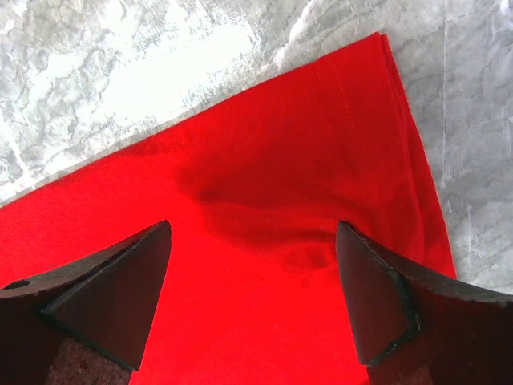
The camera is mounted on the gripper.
Find the left/right offset of the red cloth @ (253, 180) relative to the tips of the gripper.
0.1 cm to the right

Along the approach direction, how far is the red cloth past the fingertips?
1.7 cm

